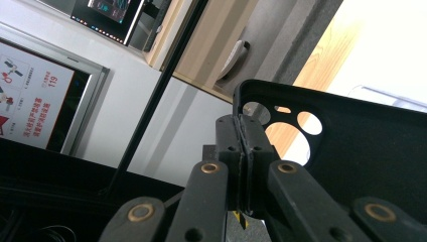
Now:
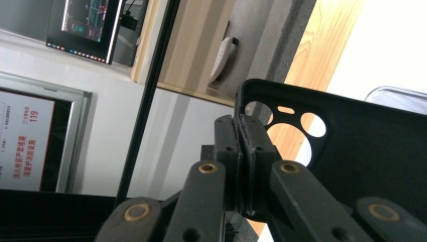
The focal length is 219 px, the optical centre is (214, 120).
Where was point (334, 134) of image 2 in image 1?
moved
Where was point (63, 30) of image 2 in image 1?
[89, 7]
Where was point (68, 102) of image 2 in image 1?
[87, 74]
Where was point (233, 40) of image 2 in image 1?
[244, 44]
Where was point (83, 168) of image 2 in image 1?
[87, 139]
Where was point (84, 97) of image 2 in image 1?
[101, 72]
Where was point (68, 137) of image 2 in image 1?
[80, 107]
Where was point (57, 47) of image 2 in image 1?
[81, 22]
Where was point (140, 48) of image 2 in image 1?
[160, 36]
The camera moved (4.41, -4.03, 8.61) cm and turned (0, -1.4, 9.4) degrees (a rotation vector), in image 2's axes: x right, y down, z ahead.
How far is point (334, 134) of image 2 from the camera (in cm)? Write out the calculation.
Match in image 1: it moved, so can't triangulate
Depth ≈ 14.6 cm
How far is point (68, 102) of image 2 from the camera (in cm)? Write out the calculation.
Match in image 1: (87, 74)
Lens distortion: small
Without the rotation = (87, 74) rotated by (0, 1.4, -9.4) degrees = (88, 95)
Parallax in x = 88 - 68 = 20 px
Pixels from centre = 88 - 214 = -126 px
Depth = (focal length × move right - pixels from centre × move ahead) / parallax = (219 × 4.41 - (-126) × 8.61) / 20 = (965.79 - (-1084.86)) / 20 = 2050.65 / 20 = 102.5 cm
